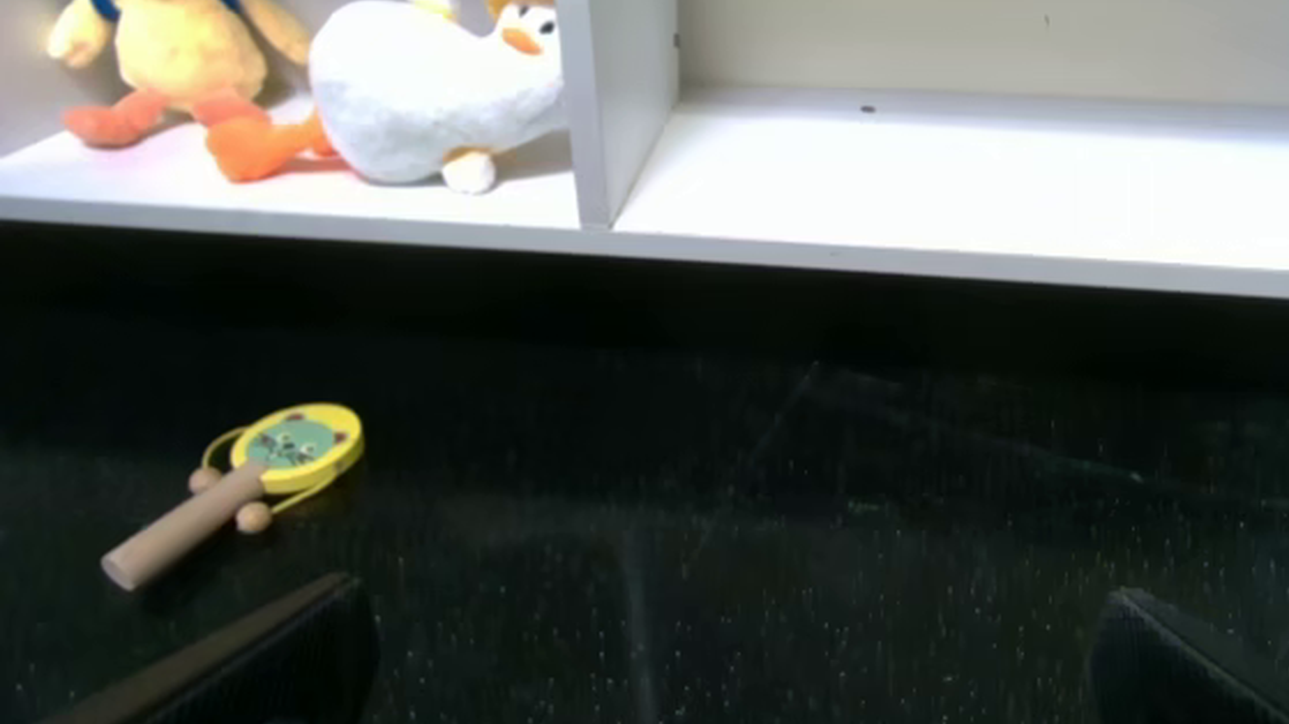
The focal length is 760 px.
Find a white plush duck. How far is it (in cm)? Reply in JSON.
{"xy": [439, 97], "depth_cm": 30.8}
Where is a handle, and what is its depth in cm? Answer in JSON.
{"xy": [162, 543], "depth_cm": 27.2}
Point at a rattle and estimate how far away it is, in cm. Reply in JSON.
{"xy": [300, 448], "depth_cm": 31.7}
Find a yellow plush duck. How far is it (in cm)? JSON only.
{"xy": [176, 10], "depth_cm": 37.4}
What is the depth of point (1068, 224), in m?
0.315
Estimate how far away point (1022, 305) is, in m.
0.430
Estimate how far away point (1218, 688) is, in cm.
7.5
